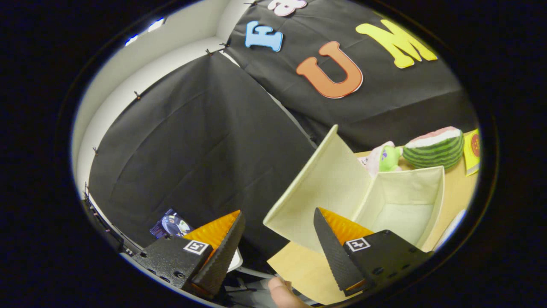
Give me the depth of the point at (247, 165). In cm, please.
86.2 centimetres.
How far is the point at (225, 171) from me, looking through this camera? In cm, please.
83.3 centimetres.
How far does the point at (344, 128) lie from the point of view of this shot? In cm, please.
69.7 centimetres.
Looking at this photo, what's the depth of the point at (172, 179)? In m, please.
0.697 metres.
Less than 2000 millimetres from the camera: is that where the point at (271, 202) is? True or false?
True.
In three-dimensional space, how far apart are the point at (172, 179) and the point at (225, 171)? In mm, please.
391 millimetres.
